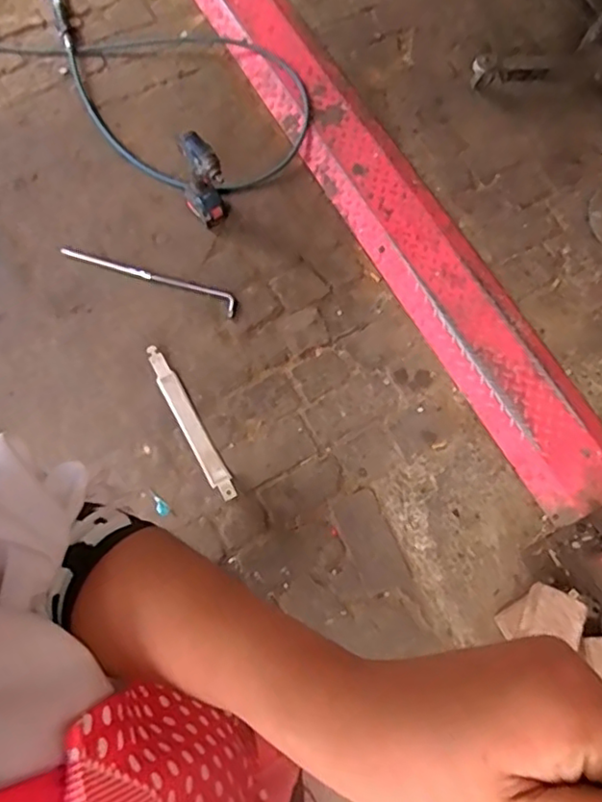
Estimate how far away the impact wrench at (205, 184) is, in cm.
163.9
